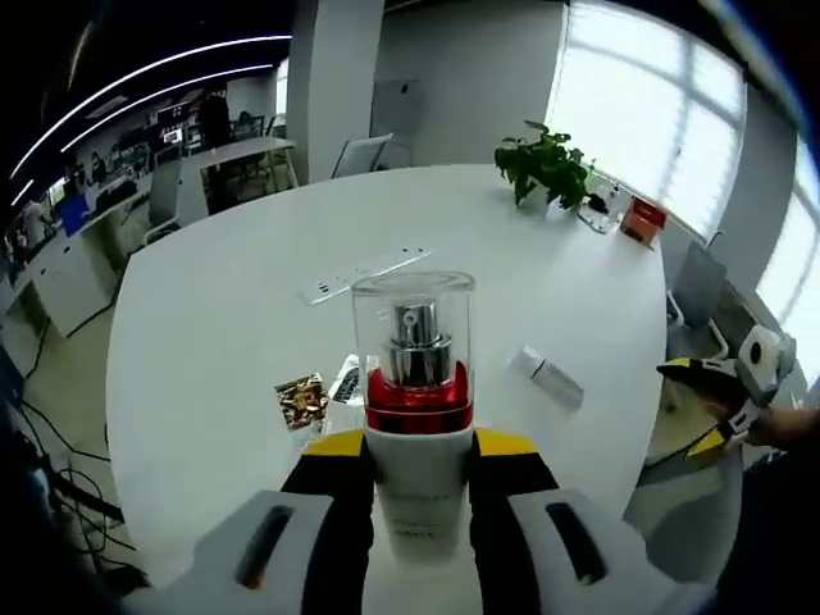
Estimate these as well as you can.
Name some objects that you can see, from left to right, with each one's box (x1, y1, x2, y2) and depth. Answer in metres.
white desk: [106, 165, 666, 584], 0.380 m
office chair: [226, 152, 273, 202], 2.838 m
gold foil packet: [275, 373, 328, 430], 0.302 m
office chair: [332, 133, 393, 178], 1.051 m
green potted plant: [495, 120, 588, 209], 0.744 m

